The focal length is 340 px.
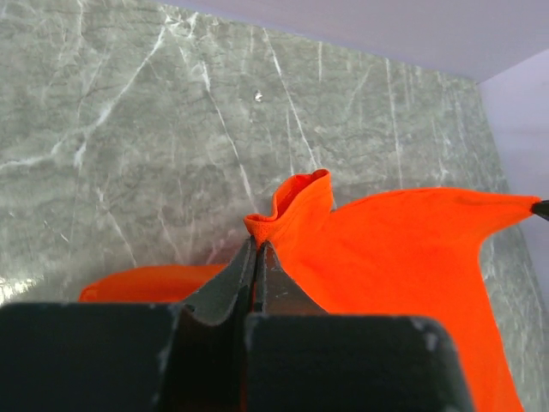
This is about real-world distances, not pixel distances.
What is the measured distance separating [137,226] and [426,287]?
358 millimetres

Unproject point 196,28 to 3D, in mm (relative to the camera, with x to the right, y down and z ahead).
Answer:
(-77, -182, 337)

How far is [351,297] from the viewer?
363 mm

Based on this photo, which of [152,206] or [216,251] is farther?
[216,251]

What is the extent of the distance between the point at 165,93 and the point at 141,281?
16.7 cm

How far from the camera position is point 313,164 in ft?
1.274

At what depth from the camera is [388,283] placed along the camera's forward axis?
0.396 meters

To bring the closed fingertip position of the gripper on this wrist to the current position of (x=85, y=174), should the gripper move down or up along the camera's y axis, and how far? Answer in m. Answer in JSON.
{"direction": "up", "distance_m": 0.043}

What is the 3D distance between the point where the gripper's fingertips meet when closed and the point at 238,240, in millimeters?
165

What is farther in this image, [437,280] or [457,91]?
[457,91]

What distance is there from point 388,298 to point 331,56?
322mm

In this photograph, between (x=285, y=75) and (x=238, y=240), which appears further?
(x=285, y=75)

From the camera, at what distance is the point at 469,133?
0.649 m

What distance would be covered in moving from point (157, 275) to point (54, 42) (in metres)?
0.198

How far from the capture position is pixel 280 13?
381mm

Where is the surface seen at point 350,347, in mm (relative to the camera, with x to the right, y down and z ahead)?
(7, 13, 31)

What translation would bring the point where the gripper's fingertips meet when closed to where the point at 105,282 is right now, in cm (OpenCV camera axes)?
(-11.4, 3.6, 8.9)

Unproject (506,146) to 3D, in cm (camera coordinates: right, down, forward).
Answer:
(50.7, -13.4, 72.2)

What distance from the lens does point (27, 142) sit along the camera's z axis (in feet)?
0.769

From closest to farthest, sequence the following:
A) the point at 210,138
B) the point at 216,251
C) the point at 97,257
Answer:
the point at 97,257, the point at 216,251, the point at 210,138

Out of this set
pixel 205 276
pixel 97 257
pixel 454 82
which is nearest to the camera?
pixel 97 257

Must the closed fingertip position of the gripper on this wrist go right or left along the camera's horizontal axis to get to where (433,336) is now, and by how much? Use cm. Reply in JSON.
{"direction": "right", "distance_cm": 2.1}

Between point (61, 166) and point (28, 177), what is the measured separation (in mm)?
21

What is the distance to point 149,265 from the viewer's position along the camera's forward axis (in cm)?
26.3

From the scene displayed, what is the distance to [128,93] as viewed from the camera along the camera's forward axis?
0.929 feet

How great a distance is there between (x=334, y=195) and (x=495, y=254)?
398mm

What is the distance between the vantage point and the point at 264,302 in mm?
80
